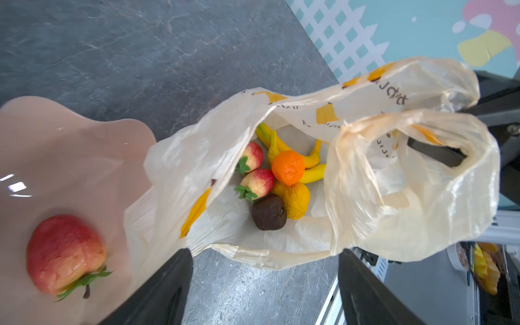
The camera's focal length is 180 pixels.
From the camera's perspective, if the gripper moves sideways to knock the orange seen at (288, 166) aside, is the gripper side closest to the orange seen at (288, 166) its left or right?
right
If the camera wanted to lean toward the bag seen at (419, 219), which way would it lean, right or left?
right
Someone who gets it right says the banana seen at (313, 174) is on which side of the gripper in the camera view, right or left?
right
